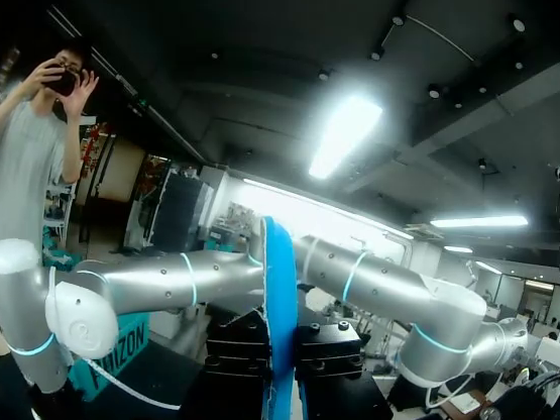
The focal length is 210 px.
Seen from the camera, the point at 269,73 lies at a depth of 226 centimeters.
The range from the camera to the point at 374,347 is 163 centimeters.
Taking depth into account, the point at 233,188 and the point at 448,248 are 592 centimeters apart.
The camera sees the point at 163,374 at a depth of 47 centimeters.
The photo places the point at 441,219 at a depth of 337 centimeters.
